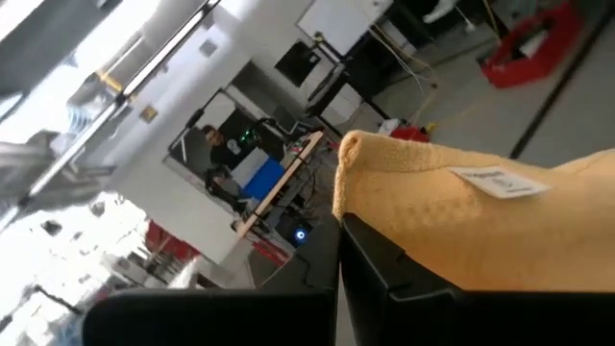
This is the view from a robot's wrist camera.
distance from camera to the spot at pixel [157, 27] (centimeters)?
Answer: Around 369.8 cm.
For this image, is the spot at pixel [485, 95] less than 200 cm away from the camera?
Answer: No.
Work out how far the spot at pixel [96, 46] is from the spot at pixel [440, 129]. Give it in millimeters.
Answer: Around 3321 mm.
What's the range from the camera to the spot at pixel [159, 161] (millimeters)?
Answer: Around 4254 mm.
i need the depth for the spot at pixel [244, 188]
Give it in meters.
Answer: Around 3.343 m.
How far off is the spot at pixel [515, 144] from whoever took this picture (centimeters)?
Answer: Around 204.3 cm.
